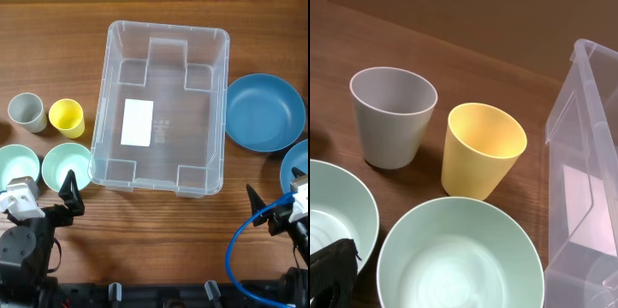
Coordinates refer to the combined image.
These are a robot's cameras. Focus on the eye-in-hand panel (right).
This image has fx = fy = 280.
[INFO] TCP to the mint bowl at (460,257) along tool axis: 11.0 centimeters
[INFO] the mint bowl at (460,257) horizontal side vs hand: left
